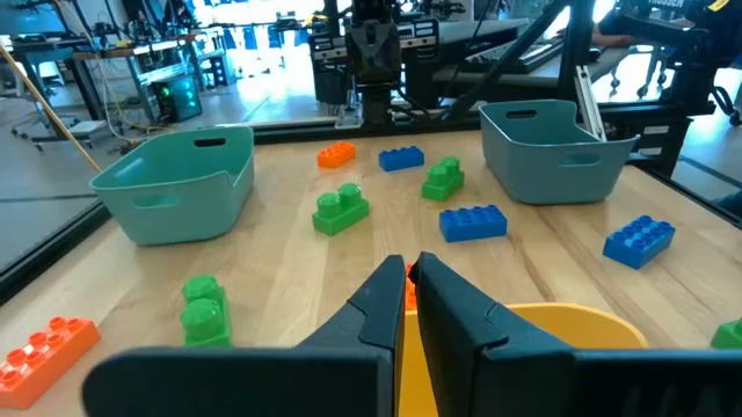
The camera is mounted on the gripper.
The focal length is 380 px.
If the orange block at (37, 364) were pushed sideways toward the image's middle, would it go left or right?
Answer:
right
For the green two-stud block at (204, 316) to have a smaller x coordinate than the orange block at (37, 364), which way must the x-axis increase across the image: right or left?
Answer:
left
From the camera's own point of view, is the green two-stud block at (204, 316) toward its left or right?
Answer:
left
